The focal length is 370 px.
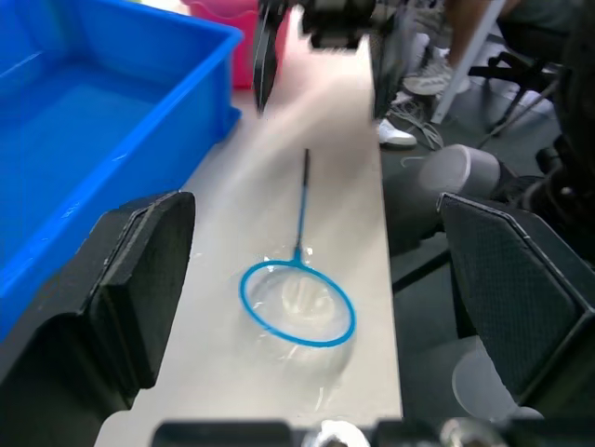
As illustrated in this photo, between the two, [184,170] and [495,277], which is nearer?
[495,277]

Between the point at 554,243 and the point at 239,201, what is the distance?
0.232 metres

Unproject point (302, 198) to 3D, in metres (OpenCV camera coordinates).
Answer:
(0.003, -0.020, 0.288)

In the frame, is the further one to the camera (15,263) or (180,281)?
(15,263)

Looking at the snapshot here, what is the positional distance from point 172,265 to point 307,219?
200 millimetres

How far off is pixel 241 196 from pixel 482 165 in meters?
0.295

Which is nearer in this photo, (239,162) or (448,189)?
(239,162)

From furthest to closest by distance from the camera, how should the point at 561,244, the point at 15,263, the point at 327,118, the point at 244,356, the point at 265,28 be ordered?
the point at 327,118 > the point at 265,28 > the point at 244,356 > the point at 15,263 > the point at 561,244

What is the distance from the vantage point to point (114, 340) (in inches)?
2.38

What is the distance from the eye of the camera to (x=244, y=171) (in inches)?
11.79

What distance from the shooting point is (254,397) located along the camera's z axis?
19.2cm

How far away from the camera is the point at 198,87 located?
0.775 ft

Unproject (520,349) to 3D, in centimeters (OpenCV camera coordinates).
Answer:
(4.1, 2.3, 6.8)

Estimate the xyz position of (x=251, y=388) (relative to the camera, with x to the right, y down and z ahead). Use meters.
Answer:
(-0.025, 0.087, 0.195)

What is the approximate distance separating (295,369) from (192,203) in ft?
0.459

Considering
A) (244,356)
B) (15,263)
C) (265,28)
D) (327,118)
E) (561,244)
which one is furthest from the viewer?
(327,118)

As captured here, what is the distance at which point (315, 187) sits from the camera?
298 mm

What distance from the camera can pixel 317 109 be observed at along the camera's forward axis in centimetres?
36.8

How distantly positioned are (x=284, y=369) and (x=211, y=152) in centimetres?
18.9

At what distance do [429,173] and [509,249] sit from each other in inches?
16.09

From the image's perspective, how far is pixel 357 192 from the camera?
0.301 meters

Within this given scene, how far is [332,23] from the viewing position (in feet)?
0.812

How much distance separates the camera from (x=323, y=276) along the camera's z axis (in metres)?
0.242
